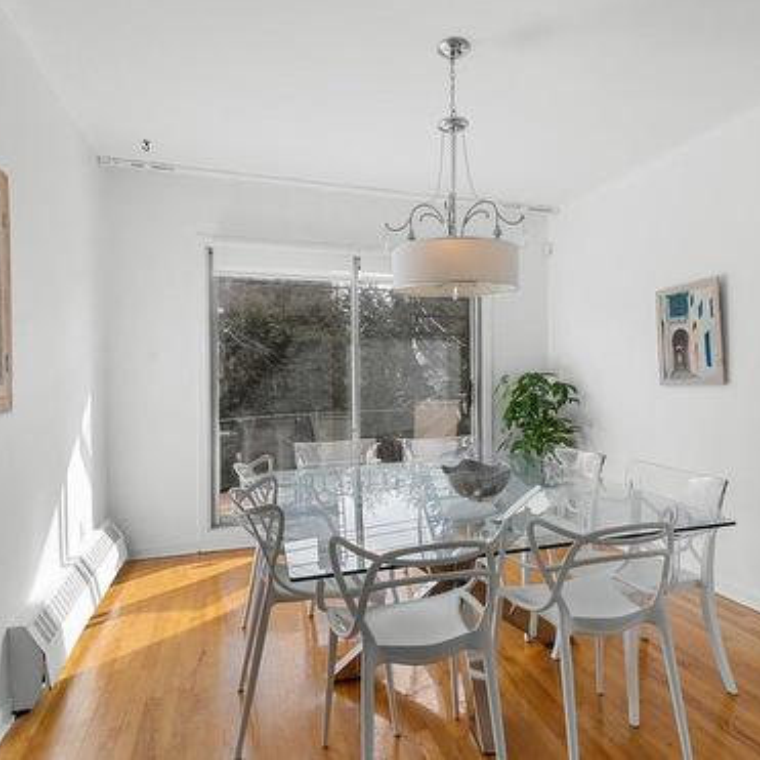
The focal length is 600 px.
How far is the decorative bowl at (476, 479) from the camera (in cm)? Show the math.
Opposite edges: (441, 467), (509, 480)
Actual span ~ 30.9 cm
Span in pixels = sqrt((509 - 441)**2 + (480 - 467)**2) = 69 px
Depth = focal length * actual span / span in pixels = 600 * 30.9 / 69 = 268.7 cm
